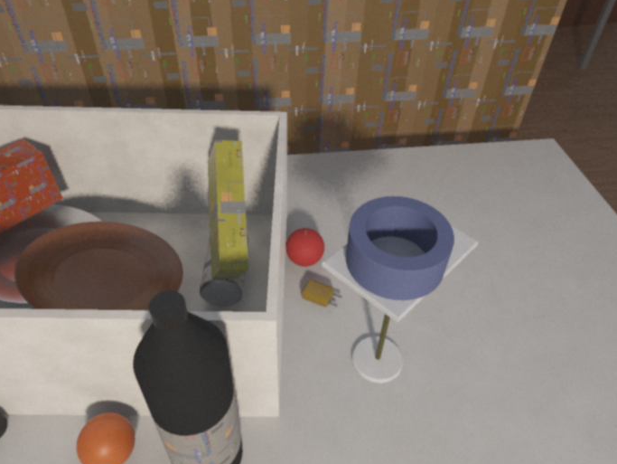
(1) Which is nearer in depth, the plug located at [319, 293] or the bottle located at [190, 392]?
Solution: The bottle
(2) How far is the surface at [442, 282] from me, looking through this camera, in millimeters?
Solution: Approximately 852 mm
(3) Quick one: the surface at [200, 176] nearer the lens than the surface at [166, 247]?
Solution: No
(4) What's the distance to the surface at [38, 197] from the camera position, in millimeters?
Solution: Approximately 810 mm
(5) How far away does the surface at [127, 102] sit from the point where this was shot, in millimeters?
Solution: Approximately 1119 mm
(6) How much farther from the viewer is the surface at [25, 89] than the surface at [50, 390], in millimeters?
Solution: Approximately 440 mm
